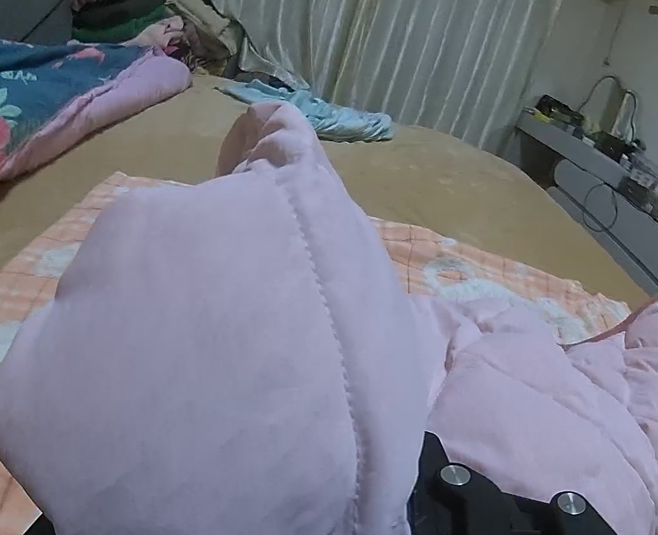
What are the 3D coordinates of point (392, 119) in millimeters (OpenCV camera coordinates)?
(438, -1026, 2552)

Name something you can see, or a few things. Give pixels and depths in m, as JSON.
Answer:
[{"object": "pink quilted jacket", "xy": [607, 385], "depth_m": 0.145}, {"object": "tan bed", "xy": [167, 136], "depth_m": 0.763}]

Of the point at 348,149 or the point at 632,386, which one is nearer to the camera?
the point at 632,386

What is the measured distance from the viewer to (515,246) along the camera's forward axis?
28.37 inches

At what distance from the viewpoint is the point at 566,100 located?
2449 millimetres

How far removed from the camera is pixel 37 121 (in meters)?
0.47

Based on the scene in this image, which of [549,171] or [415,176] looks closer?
[415,176]

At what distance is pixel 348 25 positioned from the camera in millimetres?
2175

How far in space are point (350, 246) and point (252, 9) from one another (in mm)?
2657

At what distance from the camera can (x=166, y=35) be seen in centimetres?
146.9

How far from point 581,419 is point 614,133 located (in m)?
2.82

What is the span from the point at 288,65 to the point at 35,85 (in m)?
2.11

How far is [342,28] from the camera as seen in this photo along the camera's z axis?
2183 millimetres

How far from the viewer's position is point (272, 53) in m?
2.27

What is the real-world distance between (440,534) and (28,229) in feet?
1.77

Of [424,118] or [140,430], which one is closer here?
[140,430]

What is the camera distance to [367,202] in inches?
26.95

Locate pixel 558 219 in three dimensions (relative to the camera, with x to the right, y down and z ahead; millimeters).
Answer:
(691, -160, 1042)
